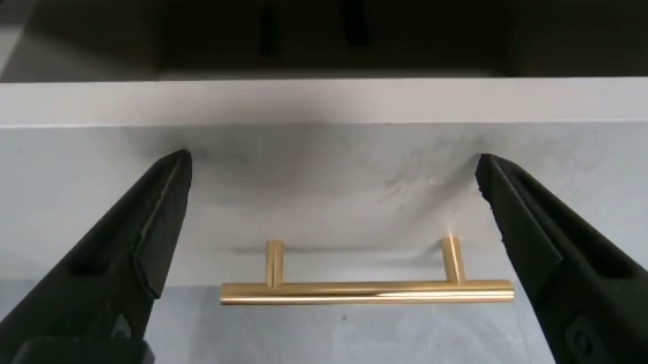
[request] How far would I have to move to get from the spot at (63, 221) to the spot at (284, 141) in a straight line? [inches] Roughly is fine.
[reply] They're about 5 inches apart.
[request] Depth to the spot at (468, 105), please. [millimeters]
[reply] Close to 133 millimeters.
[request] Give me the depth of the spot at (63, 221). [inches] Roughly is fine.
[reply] I'd say 7 inches.
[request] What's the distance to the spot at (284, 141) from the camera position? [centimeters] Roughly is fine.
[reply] Looks like 14 centimeters.
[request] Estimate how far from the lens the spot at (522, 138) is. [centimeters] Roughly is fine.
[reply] It's about 14 centimeters away.
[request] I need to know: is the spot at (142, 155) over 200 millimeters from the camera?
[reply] Nope.
